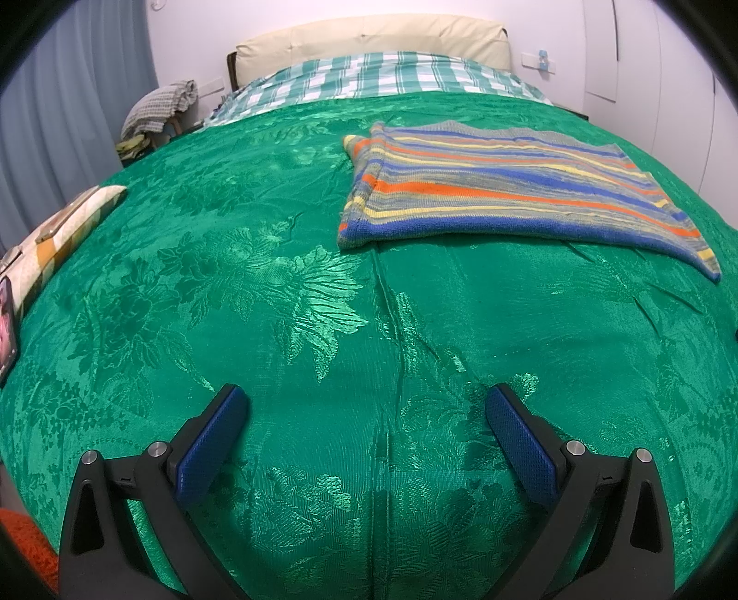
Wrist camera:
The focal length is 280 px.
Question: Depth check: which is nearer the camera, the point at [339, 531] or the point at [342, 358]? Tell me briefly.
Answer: Looks like the point at [339, 531].

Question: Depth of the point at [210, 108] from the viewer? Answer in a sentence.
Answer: The point at [210, 108] sits about 1492 mm away.

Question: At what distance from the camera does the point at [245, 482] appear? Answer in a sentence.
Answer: Its depth is about 76 mm.

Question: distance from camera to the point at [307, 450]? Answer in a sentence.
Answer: The point at [307, 450] sits about 84 mm away.

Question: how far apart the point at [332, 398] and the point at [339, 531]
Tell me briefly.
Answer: About 46 mm, straight-line.

